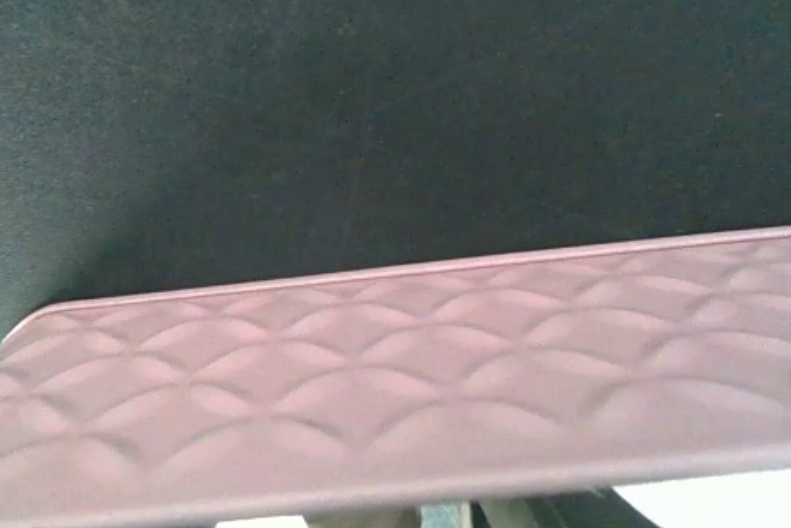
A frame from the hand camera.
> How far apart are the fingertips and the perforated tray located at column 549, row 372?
4.0 cm
